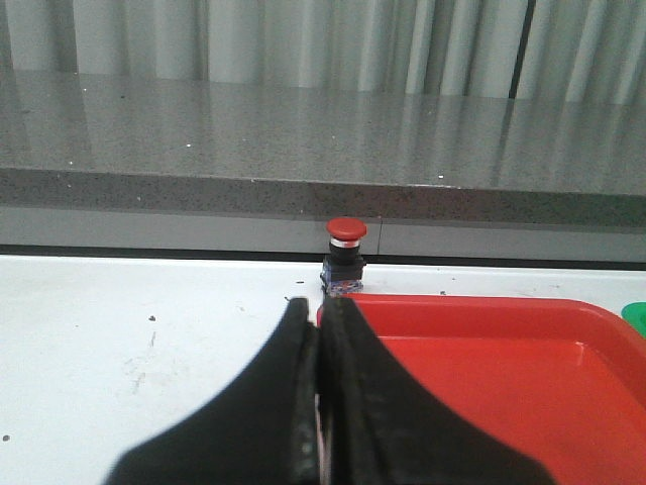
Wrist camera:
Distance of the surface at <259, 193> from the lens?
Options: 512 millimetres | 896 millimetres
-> 512 millimetres
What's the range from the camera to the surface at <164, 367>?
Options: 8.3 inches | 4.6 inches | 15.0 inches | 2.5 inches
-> 15.0 inches
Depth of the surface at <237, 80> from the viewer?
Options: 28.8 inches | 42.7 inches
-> 42.7 inches
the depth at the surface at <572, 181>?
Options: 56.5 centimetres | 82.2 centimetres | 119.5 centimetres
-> 56.5 centimetres
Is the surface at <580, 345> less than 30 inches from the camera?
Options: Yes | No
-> Yes
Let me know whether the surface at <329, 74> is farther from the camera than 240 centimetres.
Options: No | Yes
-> No
